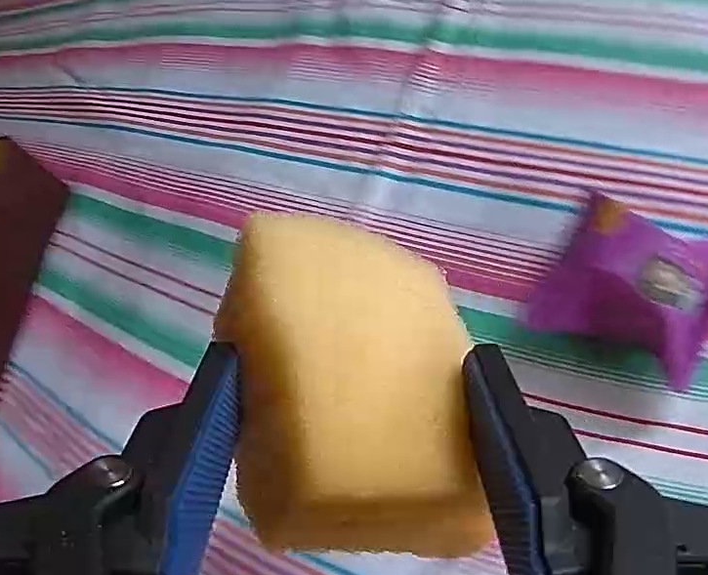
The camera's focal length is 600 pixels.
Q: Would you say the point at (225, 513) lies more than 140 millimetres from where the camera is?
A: yes
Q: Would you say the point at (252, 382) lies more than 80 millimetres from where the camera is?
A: yes
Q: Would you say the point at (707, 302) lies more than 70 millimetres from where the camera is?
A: yes
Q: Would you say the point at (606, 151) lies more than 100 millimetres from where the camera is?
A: yes
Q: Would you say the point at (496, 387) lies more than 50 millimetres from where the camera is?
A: yes
